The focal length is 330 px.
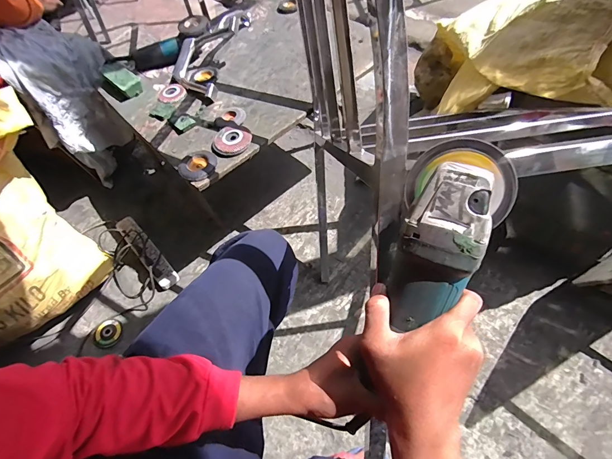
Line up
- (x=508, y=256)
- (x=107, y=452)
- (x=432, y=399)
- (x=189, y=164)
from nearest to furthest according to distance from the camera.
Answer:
1. (x=432, y=399)
2. (x=107, y=452)
3. (x=189, y=164)
4. (x=508, y=256)

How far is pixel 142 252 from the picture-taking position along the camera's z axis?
3.485ft

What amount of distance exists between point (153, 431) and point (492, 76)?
0.97m

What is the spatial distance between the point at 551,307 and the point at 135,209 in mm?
1447

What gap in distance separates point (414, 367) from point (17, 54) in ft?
4.15

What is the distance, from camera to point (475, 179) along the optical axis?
0.883ft

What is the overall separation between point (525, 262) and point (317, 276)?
66.4 centimetres

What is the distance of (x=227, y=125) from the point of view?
0.88 meters

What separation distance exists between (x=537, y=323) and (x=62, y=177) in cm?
175.3

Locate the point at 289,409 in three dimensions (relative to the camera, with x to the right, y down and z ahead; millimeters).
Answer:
(-17, 180, 325)

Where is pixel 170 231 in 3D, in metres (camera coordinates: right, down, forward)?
(-0.496, 0.009, 1.190)

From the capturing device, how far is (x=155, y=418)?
0.30m

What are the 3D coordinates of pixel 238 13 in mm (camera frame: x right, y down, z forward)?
(-221, -697, 1096)

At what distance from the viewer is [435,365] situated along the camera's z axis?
26.4 cm

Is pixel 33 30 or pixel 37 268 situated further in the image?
pixel 33 30

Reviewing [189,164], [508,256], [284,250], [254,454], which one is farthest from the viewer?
[508,256]

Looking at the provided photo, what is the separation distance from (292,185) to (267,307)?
0.86 m

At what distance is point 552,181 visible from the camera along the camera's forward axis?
0.93m

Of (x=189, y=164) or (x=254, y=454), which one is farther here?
(x=189, y=164)

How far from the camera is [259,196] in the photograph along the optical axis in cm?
127.7

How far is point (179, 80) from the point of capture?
1.01 meters

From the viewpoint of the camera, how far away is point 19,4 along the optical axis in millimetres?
1052
